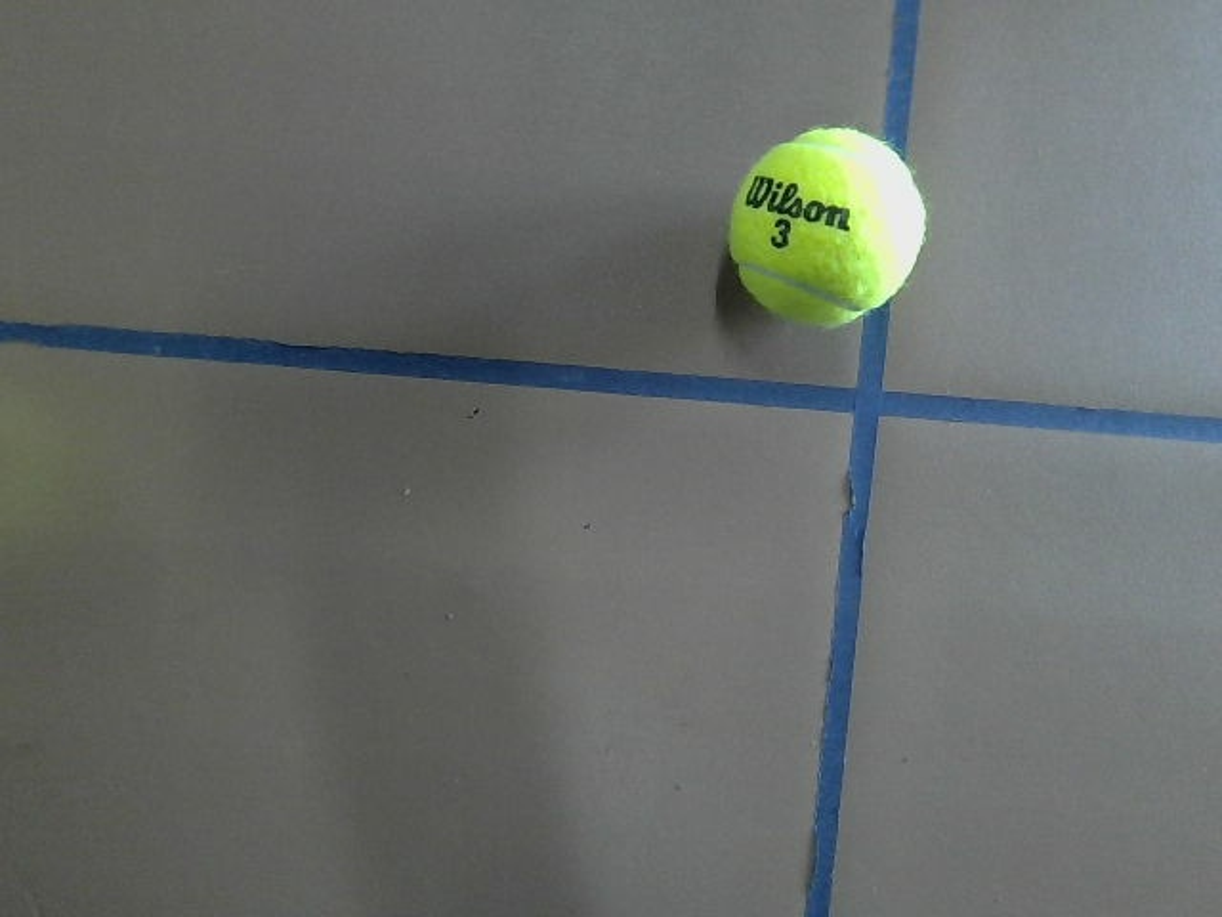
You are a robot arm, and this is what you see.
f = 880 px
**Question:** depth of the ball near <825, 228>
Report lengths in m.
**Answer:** 0.291 m from the camera.

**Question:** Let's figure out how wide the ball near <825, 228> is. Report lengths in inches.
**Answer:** Something like 2.6 in.

